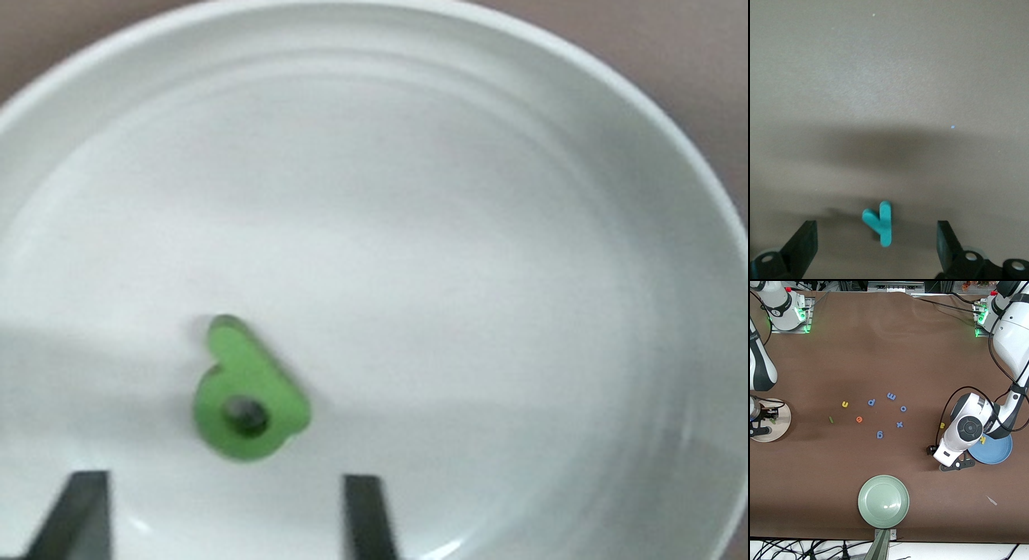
How far forward until the jaws are level with the beige plate located at (684, 188) (cm)? Digits only. -> 2.3
How far do you have to raise or lower the gripper, in its own frame, to point straight at the beige plate located at (684, 188) (cm)? Digits only. Count up as positive. -> +6.2
Tell me which way, left or right, the TCP should go for the beige plate located at (684, 188). -> right
